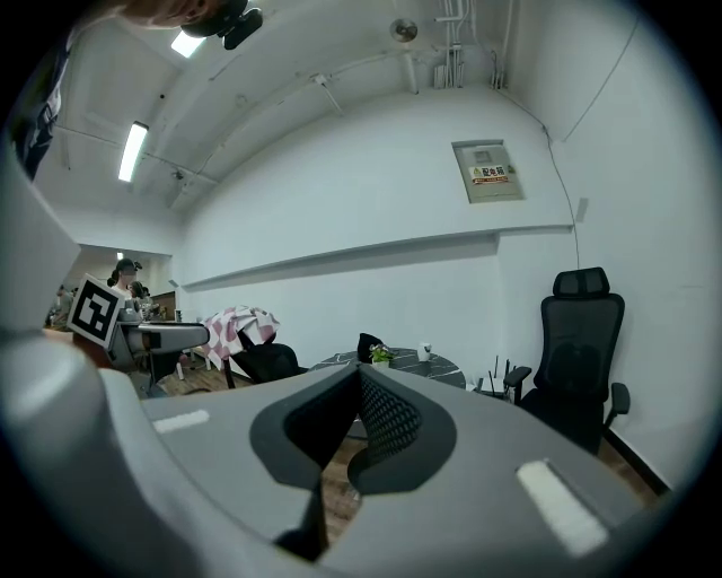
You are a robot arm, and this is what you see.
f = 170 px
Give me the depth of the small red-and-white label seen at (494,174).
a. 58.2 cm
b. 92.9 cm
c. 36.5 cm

b.

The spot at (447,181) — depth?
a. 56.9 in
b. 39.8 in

b.

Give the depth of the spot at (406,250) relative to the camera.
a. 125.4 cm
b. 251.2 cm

a.

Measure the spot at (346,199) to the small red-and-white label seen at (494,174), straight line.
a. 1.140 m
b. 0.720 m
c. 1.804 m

a.

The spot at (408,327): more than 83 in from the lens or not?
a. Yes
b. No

b.

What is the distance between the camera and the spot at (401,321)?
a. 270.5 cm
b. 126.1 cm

b.

